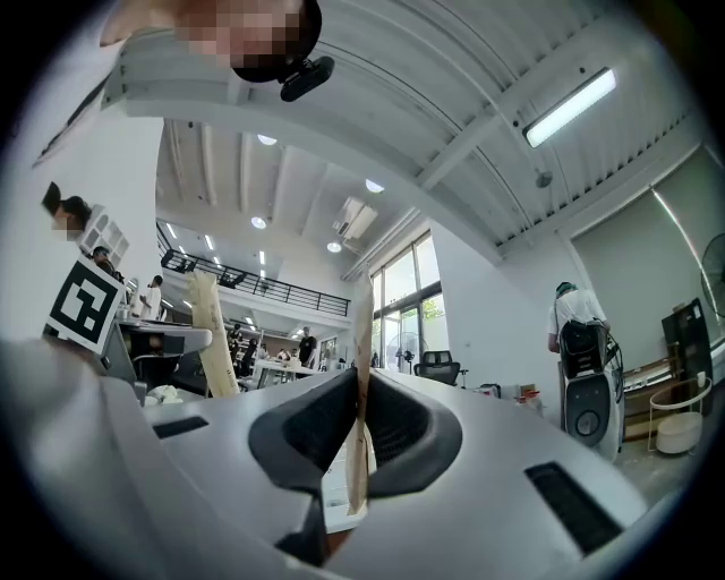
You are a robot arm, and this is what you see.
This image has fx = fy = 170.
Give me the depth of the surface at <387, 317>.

503.3 centimeters

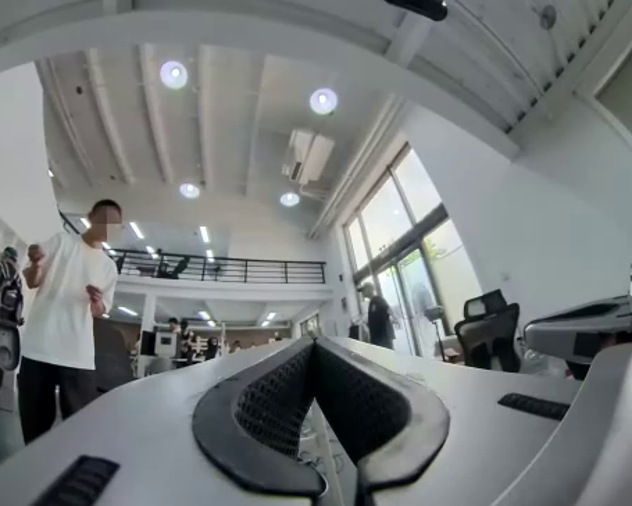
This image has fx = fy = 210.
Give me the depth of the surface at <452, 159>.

263.8 centimeters

